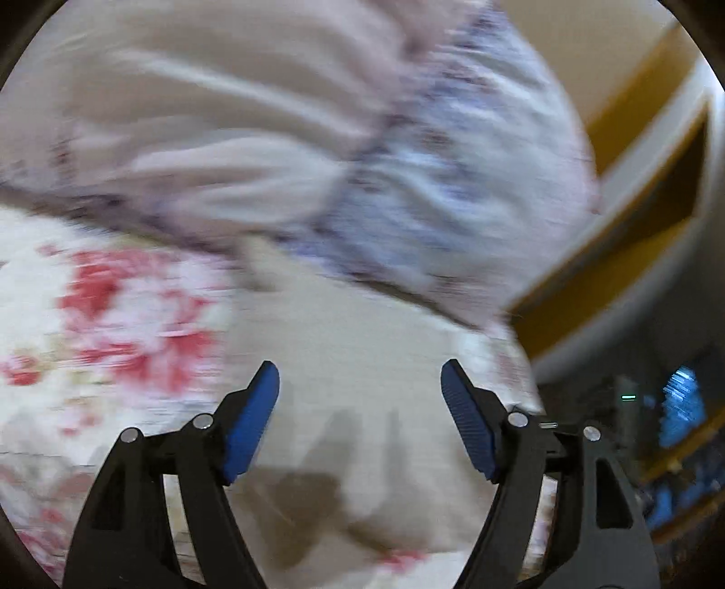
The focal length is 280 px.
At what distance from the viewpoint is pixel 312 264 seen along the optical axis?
0.275m

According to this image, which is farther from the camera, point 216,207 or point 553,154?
point 553,154

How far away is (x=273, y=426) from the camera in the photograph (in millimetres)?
162

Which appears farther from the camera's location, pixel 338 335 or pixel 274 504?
pixel 338 335

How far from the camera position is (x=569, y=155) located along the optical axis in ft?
0.943

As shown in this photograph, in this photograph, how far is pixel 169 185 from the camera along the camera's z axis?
164 mm

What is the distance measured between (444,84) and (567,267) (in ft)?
5.436

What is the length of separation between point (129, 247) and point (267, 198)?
12.0cm

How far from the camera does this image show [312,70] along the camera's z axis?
0.501 feet

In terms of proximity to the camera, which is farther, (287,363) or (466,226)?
(466,226)

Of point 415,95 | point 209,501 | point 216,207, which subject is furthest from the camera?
point 415,95

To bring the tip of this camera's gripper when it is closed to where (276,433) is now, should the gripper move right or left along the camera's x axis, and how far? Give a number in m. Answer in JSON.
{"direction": "left", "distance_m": 0.055}

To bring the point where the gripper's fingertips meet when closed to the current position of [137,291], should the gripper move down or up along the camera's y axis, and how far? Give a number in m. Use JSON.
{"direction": "up", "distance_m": 0.038}

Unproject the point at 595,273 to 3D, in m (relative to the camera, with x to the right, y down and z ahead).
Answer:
(1.391, -0.132, 1.222)

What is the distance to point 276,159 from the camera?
19.1 cm

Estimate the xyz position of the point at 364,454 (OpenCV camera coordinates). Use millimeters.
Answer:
(2, 121, 189)

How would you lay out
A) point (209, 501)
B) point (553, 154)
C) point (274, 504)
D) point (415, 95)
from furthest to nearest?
point (553, 154)
point (415, 95)
point (274, 504)
point (209, 501)

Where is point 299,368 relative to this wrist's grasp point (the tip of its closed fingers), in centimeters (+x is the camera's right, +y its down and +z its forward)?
(-4.7, 2.1, 7.3)

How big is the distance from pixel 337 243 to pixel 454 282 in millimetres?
188

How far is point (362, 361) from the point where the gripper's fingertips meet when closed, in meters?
0.121

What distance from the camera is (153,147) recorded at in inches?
5.31

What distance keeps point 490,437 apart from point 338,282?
0.237 meters

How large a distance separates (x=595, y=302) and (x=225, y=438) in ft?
5.928

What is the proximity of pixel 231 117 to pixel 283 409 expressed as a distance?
0.209 metres

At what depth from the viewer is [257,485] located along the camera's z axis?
12.9cm

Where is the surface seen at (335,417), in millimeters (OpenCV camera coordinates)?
(-19, 92, 196)

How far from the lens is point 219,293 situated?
193 millimetres
